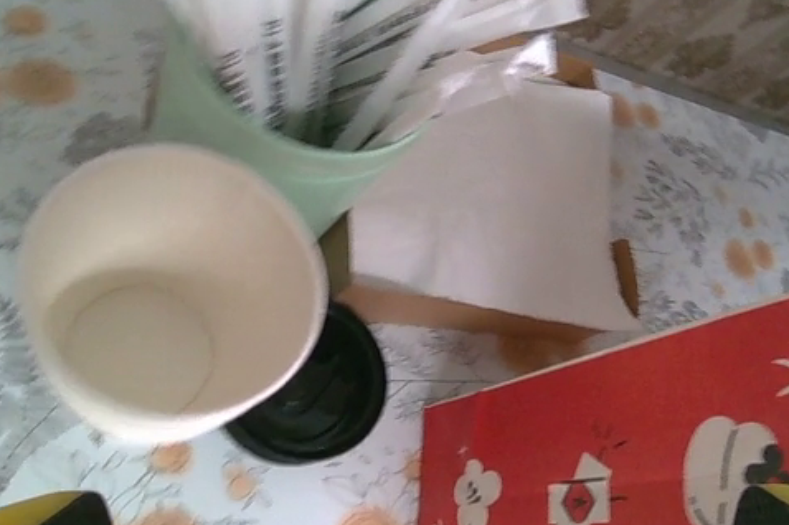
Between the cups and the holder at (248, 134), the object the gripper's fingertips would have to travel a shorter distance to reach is the holder.
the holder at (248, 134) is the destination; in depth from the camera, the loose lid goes closer
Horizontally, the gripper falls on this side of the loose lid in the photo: right
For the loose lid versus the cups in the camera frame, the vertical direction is down.
